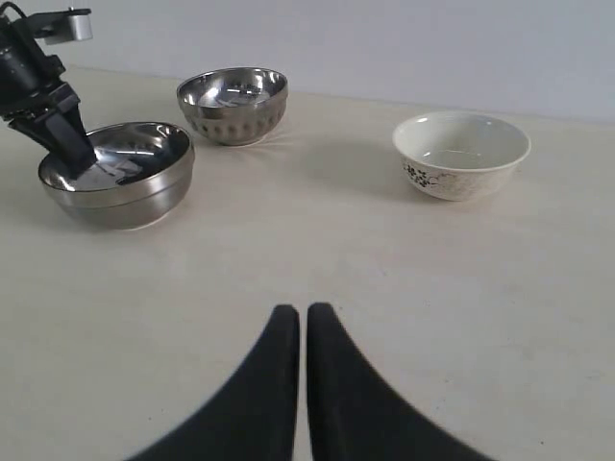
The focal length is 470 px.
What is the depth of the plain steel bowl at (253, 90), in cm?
56.0
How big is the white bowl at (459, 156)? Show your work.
Real size ≈ 10.7 cm
Edge pixels: (403, 156), (526, 156)
Size in the image = 526 - 403 = 123 px
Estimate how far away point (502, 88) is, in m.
0.612
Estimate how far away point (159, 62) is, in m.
0.804
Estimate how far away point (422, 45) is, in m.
0.618
